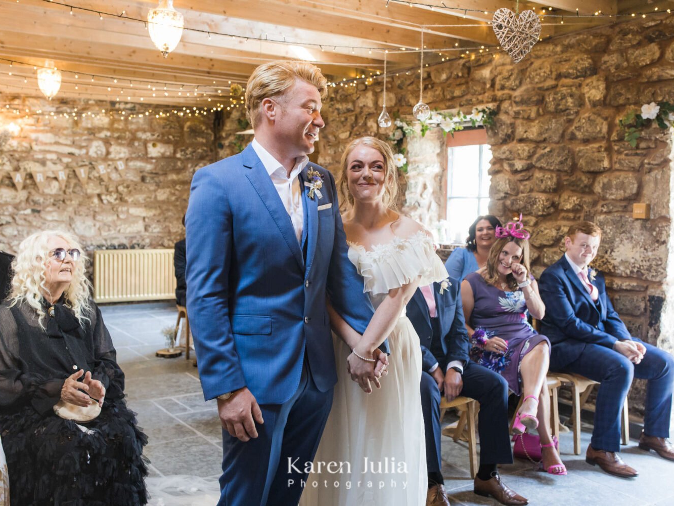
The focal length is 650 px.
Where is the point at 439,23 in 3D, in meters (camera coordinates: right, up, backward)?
(0.73, 1.63, -4.64)

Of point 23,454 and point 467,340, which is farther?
point 467,340

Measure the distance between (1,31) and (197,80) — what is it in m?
2.25

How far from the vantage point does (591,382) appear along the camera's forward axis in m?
3.68

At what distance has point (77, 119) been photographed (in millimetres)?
8101

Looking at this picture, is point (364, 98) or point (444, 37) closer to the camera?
point (444, 37)

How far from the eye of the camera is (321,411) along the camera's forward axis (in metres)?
1.86

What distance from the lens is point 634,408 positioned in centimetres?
403

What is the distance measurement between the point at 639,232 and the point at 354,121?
306 centimetres

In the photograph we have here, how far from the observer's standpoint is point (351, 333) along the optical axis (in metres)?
2.07

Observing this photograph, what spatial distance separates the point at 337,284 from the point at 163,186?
7175 mm

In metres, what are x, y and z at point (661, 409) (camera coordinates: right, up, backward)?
(1.83, -0.88, -3.67)

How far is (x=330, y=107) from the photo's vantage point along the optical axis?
6.54 metres

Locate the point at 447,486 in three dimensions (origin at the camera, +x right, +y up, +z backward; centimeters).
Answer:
(54, -114, -321)

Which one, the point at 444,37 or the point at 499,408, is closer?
the point at 499,408

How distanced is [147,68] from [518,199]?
3.75m

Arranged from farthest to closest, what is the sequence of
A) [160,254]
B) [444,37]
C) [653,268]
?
[160,254]
[444,37]
[653,268]

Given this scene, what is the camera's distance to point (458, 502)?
301 centimetres

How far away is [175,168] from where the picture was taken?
8834mm

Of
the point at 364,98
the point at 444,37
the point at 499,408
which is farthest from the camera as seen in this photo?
the point at 364,98

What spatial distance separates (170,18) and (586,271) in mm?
2737

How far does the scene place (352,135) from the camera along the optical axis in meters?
6.28

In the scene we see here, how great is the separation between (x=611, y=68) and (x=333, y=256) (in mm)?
2854
